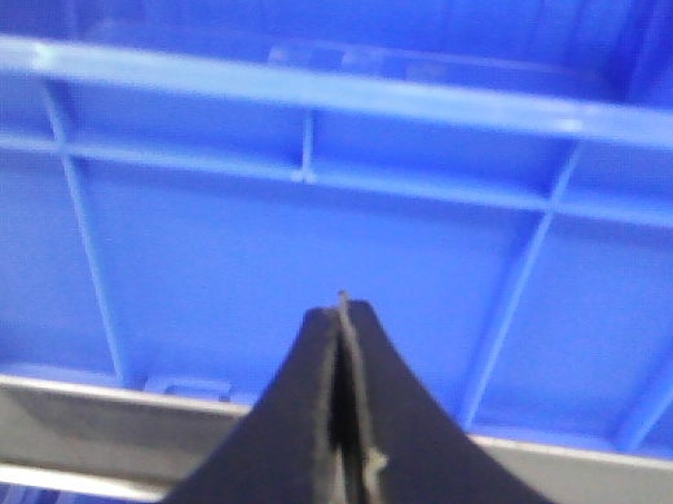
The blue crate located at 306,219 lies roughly 0.078 m from the fingertips.
